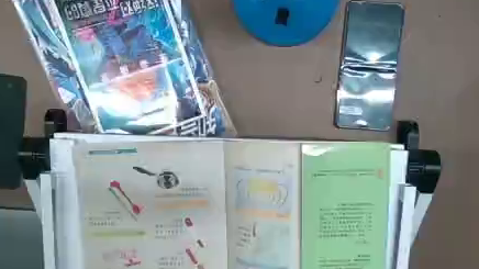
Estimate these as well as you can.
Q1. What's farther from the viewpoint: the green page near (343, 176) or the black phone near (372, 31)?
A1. The farther one is the black phone.

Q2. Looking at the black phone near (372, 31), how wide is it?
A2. 7.6 centimetres, roughly.

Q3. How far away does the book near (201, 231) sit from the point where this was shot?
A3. It's 48.0 centimetres away.

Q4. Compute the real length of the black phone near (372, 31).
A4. around 16.5 centimetres

